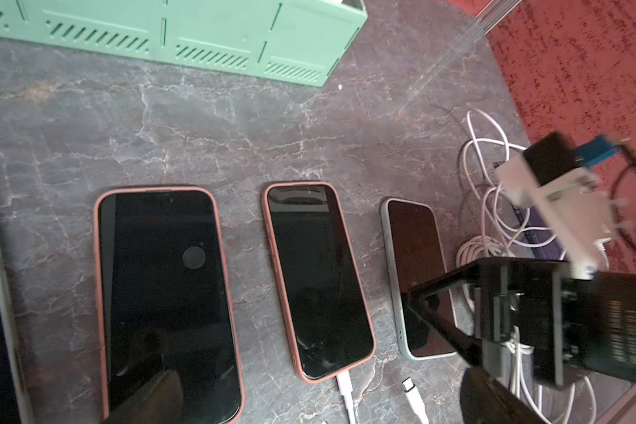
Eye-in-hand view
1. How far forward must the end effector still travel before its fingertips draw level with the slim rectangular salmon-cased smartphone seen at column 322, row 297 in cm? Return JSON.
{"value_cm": 12.5}
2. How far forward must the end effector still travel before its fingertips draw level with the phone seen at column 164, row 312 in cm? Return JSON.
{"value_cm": 7.7}
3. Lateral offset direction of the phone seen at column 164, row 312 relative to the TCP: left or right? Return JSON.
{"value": "left"}
